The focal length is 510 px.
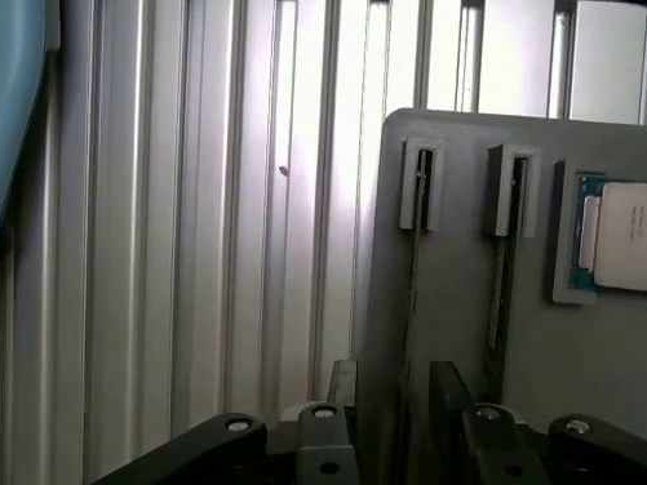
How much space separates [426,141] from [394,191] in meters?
0.032

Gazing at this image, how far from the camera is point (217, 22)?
223mm

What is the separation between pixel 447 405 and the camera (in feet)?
0.391

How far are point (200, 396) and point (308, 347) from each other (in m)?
0.054

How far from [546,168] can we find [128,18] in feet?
0.630

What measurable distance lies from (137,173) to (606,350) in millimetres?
218

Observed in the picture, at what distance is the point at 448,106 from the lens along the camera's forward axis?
0.215 meters

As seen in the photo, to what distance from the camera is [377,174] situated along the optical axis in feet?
0.725

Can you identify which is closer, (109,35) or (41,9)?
(41,9)

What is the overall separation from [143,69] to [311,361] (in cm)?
15.0

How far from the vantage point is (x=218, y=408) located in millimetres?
234

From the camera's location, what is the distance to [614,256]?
0.633 ft

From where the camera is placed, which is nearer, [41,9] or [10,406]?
[41,9]

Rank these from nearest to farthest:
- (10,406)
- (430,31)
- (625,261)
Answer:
(625,261) → (430,31) → (10,406)

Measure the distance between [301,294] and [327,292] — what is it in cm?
1.2

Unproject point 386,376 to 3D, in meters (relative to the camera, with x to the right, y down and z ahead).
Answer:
(0.027, 0.057, 0.218)

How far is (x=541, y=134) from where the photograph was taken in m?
0.205

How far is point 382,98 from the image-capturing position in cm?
21.9

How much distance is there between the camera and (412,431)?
21.7 cm

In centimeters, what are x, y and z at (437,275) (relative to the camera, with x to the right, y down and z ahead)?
(4.8, 1.4, 21.3)

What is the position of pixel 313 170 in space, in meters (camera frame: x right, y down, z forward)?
(-0.004, -0.032, 0.224)

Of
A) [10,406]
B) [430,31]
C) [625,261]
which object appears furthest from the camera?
[10,406]
